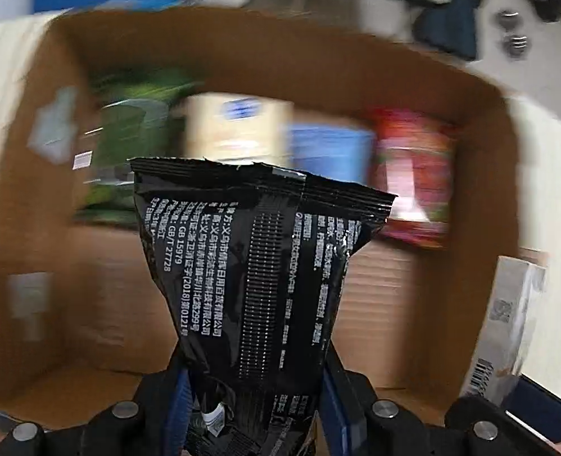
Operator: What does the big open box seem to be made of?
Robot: It seems to be made of brown cardboard.
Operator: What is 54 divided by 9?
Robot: It is 6.
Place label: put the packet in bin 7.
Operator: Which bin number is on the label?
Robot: The label says bin 7.
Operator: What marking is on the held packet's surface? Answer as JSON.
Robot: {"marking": "white printed text"}
Operator: Distance from camera: which is greater, the point at [295, 432] or the cardboard box located at [25, 163]?
Robot: the cardboard box located at [25, 163]
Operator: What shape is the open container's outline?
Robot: It is roughly rectangular with rounded-looking corners.
